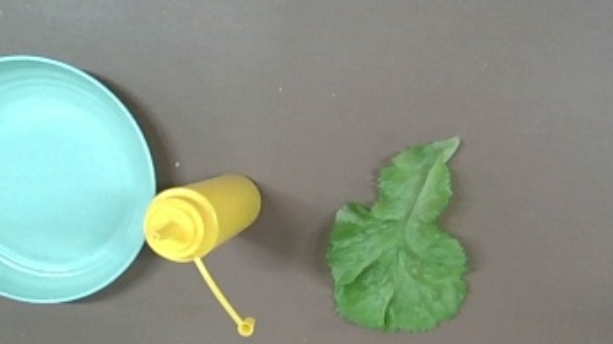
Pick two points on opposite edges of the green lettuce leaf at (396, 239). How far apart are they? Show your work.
Physical size ≈ 14.3 cm
Opposite edges: (391, 160), (402, 330)
Size in pixels = √((402 − 391)² + (330 − 160)²) = 170 px
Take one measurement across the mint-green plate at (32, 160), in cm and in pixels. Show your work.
Physical size ≈ 19.6 cm
Opposite edges: (5, 295), (57, 63)
Size in pixels = √((57 − 5)² + (295 − 63)²) = 238 px
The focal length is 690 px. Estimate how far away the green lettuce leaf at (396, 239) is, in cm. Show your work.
Distance = focal length × physical size / size in pixels = 690 × 14.3 / 170 = 58.0 cm
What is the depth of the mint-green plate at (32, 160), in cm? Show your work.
Distance = focal length × physical size / size in pixels = 690 × 19.6 / 238 = 56.8 cm
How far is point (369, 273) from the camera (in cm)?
56.8
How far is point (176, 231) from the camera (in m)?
0.417
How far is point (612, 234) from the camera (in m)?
0.565
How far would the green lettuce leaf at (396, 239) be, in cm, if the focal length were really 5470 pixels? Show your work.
Distance = focal length × physical size / size in pixels = 5470 × 14.3 / 170 = 460.1 cm
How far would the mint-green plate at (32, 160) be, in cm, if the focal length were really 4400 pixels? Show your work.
Distance = focal length × physical size / size in pixels = 4400 × 19.6 / 238 = 362.4 cm
